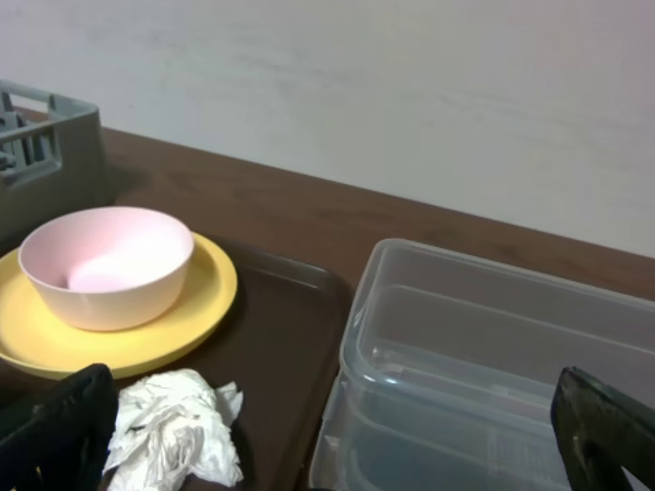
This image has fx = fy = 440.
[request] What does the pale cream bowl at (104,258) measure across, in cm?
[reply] 10.7 cm
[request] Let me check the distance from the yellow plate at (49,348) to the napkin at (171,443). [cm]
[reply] 13.0 cm
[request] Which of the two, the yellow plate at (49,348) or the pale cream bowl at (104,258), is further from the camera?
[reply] the pale cream bowl
